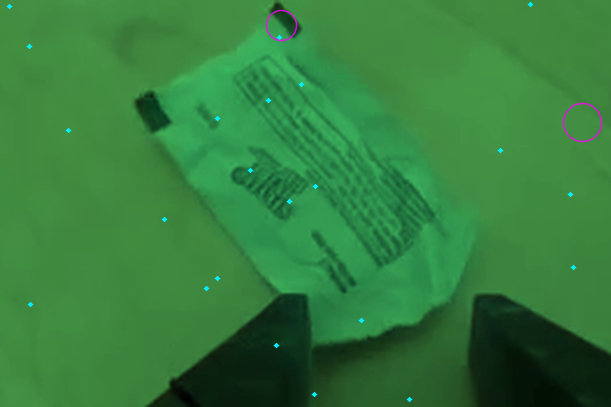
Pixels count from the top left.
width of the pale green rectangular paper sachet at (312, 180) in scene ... 0.034 meters.
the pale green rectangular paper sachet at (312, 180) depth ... 0.121 meters.
